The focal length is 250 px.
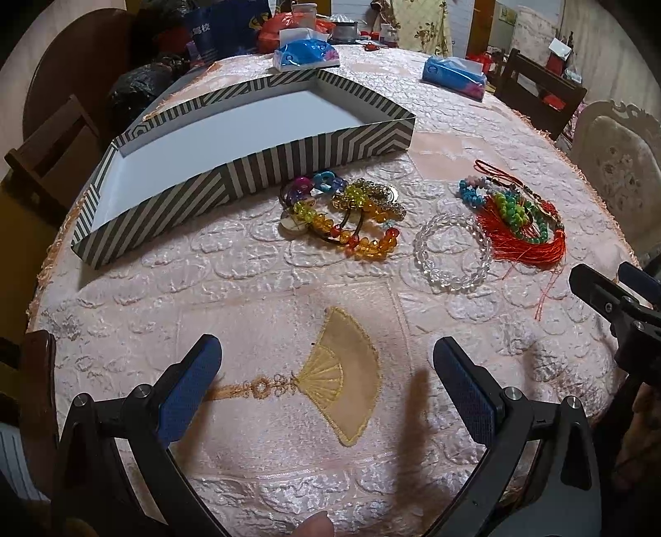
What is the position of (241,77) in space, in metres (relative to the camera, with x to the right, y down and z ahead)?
(-0.187, -0.420, 0.414)

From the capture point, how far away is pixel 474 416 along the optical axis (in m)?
0.069

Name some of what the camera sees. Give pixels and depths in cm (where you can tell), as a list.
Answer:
- fan design (343, 388): 12.0 cm
- striped box (231, 182): 17.3 cm
- clear bead bracelet (452, 258)

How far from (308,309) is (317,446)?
3.01 inches

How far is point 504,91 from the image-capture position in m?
0.661

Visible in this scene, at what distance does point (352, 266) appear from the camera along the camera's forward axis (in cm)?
15.9

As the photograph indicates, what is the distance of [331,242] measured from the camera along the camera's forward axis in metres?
0.167

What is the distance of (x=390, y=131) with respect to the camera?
0.200 m

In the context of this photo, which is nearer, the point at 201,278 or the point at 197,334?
the point at 197,334

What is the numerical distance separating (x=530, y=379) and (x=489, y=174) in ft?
0.670

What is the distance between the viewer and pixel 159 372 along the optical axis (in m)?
0.121

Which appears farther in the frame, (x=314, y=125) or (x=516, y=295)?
(x=314, y=125)

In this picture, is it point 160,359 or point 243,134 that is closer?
point 160,359

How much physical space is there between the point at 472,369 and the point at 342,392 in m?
0.066

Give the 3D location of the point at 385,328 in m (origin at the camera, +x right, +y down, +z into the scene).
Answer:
(0.033, 0.032, 0.137)

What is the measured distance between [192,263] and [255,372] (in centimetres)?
8.9

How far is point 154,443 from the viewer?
44 millimetres

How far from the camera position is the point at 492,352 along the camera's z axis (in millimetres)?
124
